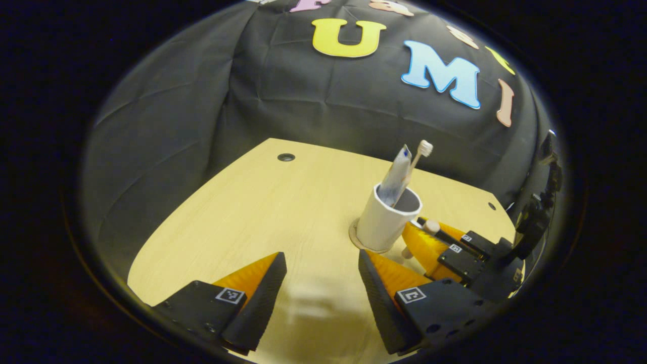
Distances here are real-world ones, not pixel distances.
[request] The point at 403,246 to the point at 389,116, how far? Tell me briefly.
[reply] About 22.7in, straight-line.
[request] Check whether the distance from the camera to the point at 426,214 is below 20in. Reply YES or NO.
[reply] YES
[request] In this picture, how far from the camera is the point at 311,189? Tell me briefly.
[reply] Maybe 16.0in.
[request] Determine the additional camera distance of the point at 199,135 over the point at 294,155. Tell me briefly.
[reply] Close to 3.3in.
